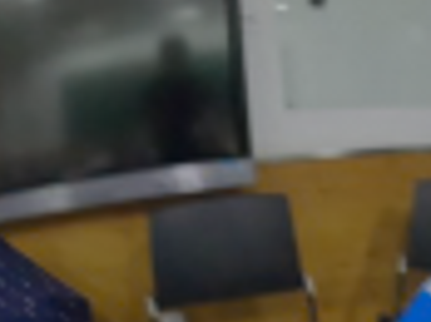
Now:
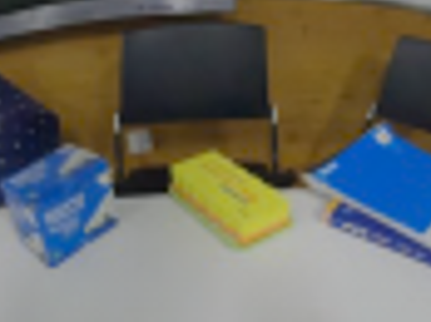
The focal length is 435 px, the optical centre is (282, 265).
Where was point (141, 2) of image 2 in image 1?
[158, 180]
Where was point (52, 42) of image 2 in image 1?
[75, 223]
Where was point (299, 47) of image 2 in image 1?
[320, 211]
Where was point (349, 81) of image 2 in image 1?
[373, 237]
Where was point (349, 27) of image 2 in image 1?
[364, 182]
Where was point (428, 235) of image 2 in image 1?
out of view
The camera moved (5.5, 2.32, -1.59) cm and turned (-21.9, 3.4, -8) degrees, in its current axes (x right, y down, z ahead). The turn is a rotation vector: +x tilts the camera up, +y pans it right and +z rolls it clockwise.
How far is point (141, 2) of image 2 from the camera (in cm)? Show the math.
In image 1: (158, 180)
Lens distortion: too large to triangulate
Depth by eye ~ 108.0 cm
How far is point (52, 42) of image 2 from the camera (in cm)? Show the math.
In image 1: (75, 223)
Lens distortion: too large to triangulate
Depth by eye ~ 116.8 cm
